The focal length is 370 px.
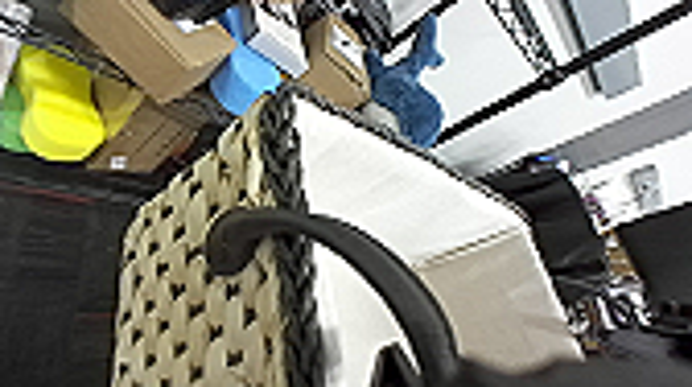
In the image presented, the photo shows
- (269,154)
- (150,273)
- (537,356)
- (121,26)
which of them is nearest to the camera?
(269,154)

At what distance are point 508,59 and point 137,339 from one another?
1747 mm

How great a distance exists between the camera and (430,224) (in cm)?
39.7

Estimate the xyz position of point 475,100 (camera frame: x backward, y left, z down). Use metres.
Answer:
(-1.773, -0.648, -0.495)

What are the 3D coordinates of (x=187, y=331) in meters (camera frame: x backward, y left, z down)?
(-0.193, 0.081, 0.067)

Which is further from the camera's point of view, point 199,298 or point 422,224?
point 422,224

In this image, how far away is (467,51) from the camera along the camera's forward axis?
59.45 inches

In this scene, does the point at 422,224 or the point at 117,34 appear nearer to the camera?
the point at 422,224

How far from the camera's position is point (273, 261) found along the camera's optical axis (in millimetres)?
162

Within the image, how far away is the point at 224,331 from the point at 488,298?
330mm

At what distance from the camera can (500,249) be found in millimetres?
424

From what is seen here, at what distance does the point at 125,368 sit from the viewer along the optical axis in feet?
0.710

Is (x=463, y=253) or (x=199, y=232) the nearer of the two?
(x=199, y=232)

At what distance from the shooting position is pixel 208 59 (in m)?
0.533

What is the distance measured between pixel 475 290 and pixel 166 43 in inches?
19.71

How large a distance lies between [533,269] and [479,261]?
5.6 cm

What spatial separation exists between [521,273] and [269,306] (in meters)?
0.343

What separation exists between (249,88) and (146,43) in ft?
0.555

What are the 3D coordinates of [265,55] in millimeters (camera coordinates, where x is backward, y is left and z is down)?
(-664, 136, -267)

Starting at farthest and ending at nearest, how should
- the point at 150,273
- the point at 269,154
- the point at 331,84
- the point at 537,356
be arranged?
the point at 331,84
the point at 537,356
the point at 150,273
the point at 269,154

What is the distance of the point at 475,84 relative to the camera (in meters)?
1.681

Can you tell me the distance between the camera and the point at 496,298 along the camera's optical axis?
0.413 meters

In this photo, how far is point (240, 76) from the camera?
0.610m
